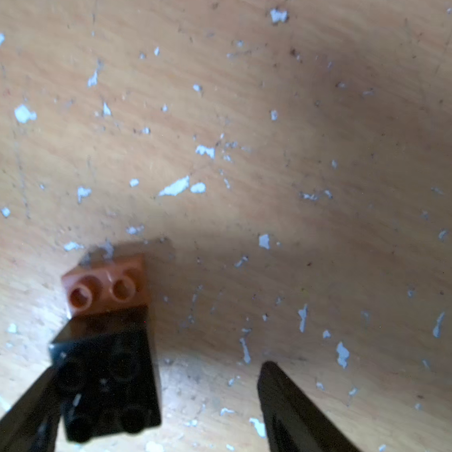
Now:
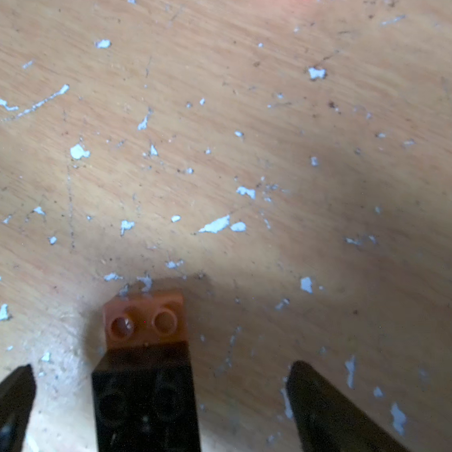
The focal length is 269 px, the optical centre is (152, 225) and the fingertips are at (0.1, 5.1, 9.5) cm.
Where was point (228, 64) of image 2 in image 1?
[183, 6]
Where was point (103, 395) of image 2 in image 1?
[61, 364]
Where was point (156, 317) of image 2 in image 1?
[114, 285]
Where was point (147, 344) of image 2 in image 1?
[108, 311]
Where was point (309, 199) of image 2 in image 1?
[268, 156]
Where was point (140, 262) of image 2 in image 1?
[100, 229]
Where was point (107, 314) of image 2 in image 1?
[67, 285]
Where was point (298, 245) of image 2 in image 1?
[257, 203]
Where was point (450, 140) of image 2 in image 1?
[407, 89]
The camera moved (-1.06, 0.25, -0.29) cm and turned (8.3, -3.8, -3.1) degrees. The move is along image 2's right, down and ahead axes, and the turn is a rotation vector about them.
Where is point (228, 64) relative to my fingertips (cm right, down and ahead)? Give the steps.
In image 1: (183, 6)
Lens distortion: small
Corrected for the turn = (183, 6) rotated by (-8.3, 3.8, 3.1) degrees = (207, 65)
Shift in x = 207 - 228 = -21 px
Pixels from centre = 207 - 152 = 55 px
Depth = (focal length * move right - pixels from centre * move ahead) / shift = (269 * (-1.06) - 55 * (-0.29)) / (-21) = (-285.14 - (-15.95)) / (-21) = -269.19 / (-21) = 12.8 cm
Right of the camera ~ 3.6 cm
Down from the camera ~ -7.2 cm
Offset = (right, down, depth) - fingertips = (3.6, -7.2, 12.8) - (0.1, 5.1, 9.5) = (3.5, -12.3, 3.3) cm
Is that point where the fingertips would close? no
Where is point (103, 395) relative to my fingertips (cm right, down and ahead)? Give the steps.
In image 1: (61, 364)
Lens distortion: small
Corrected for the turn = (61, 364) rotated by (-8.3, 3.8, 3.1) degrees = (64, 409)
Shift in x = 64 - 103 = -39 px
Pixels from centre = 64 - 152 = -88 px
Depth = (focal length * move right - pixels from centre * move ahead) / shift = (269 * (-1.06) - (-88) * (-0.29)) / (-39) = (-285.14 - 25.52) / (-39) = -310.66 / (-39) = 8.0 cm
Right of the camera ~ -1.5 cm
Down from the camera ~ 4.7 cm
Offset = (right, down, depth) - fingertips = (-1.5, 4.7, 8.0) - (0.1, 5.1, 9.5) = (-1.6, -0.4, -1.5) cm
Is that point where the fingertips would close? maybe
